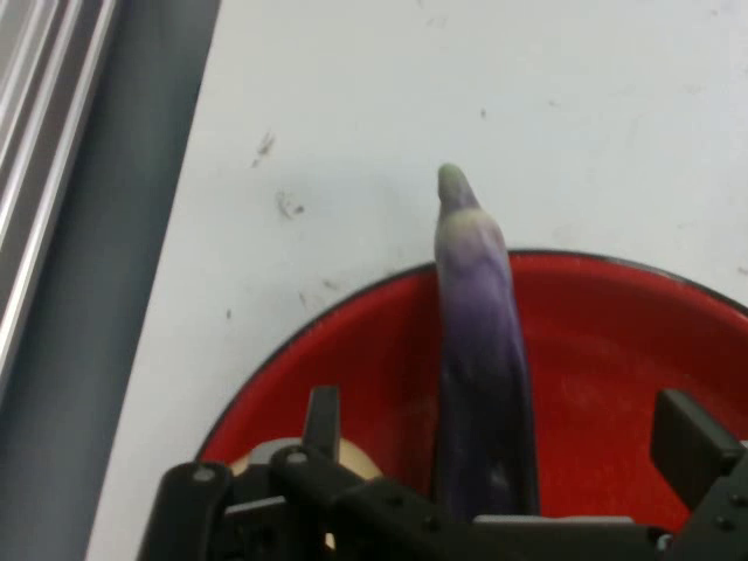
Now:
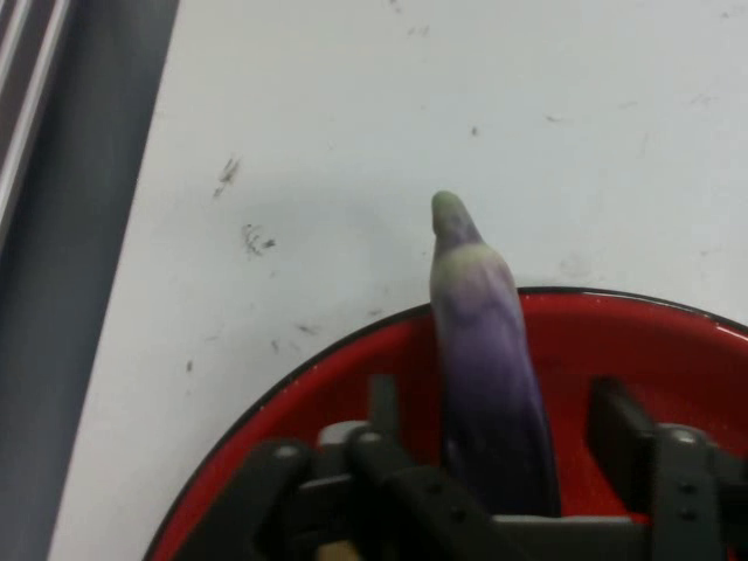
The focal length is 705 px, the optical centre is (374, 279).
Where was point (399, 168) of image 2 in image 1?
[415, 146]
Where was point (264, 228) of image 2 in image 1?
[295, 195]
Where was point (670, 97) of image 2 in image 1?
[659, 86]
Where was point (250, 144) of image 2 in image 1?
[284, 121]
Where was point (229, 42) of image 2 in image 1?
[267, 29]
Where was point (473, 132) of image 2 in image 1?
[482, 114]
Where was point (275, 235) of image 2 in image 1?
[304, 202]
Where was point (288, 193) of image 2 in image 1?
[316, 166]
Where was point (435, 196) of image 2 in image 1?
[441, 168]
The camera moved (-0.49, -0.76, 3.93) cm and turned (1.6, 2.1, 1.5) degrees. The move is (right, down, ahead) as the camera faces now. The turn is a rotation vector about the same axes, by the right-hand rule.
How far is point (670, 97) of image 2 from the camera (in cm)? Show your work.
In image 1: (659, 86)
Lens distortion: small
Corrected for the turn = (659, 86) rotated by (-1.6, -2.1, -1.5) degrees = (623, 103)
Shift in x = 623 - 670 = -47 px
Pixels from centre = 623 - 374 = 249 px
Depth = (focal length × move right - pixels from centre × move ahead) / shift = (705 × (-0.49) - 249 × 3.93) / (-47) = (-345.45 - 978.57) / (-47) = -1324.02 / (-47) = 28.2 cm
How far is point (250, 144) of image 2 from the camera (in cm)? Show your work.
In image 1: (284, 121)
Lens distortion: small
Corrected for the turn = (284, 121) rotated by (-1.6, -2.1, -1.5) degrees = (254, 143)
Shift in x = 254 - 250 = 4 px, too small to triangulate
Depth by eye ≈ 30.1 cm
